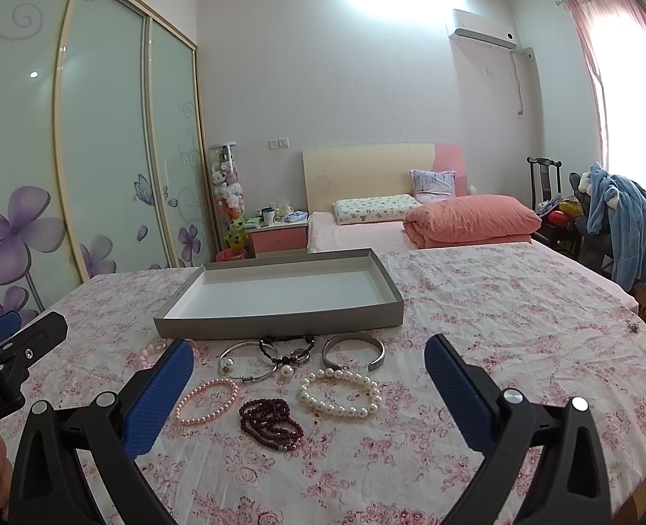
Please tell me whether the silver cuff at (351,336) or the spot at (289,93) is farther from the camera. The spot at (289,93)
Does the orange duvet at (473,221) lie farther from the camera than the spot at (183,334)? Yep
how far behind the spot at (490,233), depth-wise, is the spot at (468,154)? 109 cm
